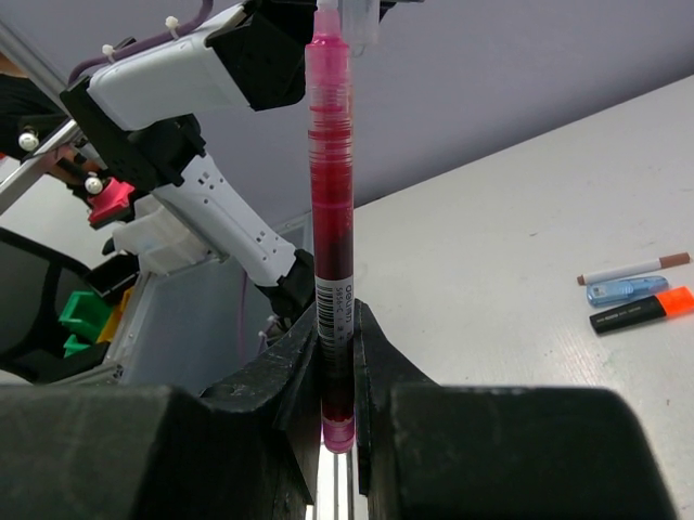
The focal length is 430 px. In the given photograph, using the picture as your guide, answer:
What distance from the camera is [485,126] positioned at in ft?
2.595

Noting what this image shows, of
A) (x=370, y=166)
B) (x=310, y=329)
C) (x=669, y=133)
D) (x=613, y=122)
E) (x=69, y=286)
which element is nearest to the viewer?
(x=310, y=329)

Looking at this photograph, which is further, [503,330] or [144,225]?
[144,225]

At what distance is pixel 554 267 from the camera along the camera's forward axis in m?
0.582

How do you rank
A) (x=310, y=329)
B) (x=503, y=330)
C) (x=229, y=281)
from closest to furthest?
(x=310, y=329), (x=503, y=330), (x=229, y=281)

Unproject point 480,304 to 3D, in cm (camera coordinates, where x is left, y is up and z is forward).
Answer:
(-17.7, -6.6, 59.8)

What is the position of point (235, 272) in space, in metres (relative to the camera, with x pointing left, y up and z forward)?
(0.255, -0.031, 0.912)

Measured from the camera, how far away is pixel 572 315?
528mm

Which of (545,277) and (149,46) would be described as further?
(545,277)

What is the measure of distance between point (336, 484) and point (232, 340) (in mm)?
759

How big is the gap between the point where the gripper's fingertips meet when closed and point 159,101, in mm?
303

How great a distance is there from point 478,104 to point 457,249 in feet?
0.914

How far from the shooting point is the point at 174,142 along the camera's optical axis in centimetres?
45.3

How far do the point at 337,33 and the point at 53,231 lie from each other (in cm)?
213.4

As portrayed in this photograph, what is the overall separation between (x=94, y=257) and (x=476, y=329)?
1507mm

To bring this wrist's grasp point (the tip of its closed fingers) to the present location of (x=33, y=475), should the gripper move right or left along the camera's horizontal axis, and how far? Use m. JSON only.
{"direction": "left", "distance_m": 0.018}

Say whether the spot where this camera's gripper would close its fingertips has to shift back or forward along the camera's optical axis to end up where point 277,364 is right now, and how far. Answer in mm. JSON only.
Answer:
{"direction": "back", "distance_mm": 61}

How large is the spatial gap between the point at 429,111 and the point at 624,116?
320 mm

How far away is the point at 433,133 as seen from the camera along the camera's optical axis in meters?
0.799

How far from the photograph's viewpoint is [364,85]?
72.8cm

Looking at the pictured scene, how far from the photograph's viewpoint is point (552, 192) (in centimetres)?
66.7

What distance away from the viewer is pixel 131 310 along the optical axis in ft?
3.306

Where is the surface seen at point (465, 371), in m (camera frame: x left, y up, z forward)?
(-0.142, -0.146, 0.546)

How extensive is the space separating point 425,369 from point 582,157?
0.430 metres

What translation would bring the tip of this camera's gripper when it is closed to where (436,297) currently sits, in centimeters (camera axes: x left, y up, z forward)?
(-12.8, -4.1, 49.2)

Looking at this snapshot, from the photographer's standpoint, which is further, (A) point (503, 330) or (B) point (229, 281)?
(B) point (229, 281)

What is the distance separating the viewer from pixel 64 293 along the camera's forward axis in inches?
55.24
